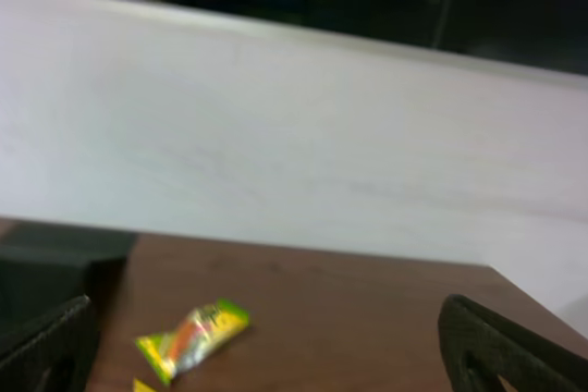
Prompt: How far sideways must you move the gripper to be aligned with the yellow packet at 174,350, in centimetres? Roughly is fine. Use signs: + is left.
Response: 9

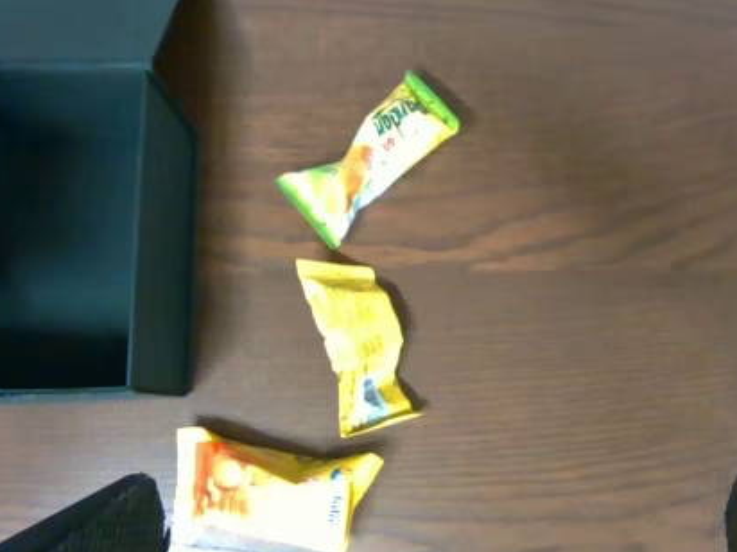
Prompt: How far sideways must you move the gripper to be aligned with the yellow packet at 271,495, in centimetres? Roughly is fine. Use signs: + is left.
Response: 9

